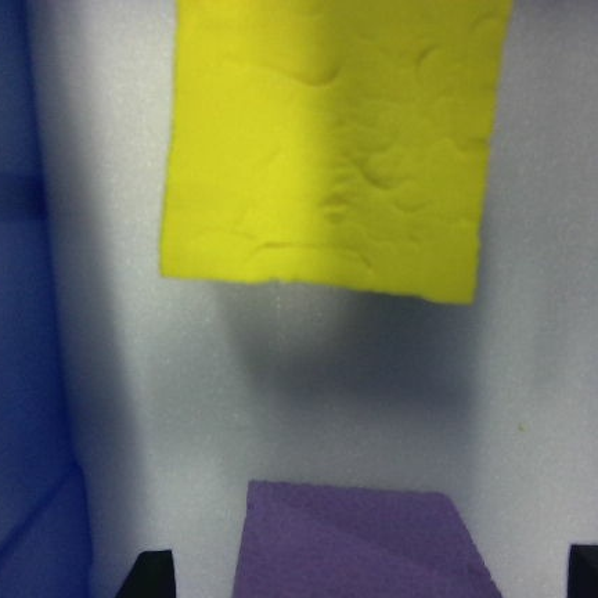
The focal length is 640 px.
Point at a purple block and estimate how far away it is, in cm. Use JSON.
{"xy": [361, 568], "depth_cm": 15.0}
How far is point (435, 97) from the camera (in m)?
0.116
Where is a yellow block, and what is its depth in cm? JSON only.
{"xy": [334, 146], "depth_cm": 11.7}
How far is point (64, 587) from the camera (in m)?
0.175
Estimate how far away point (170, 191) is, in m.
0.117
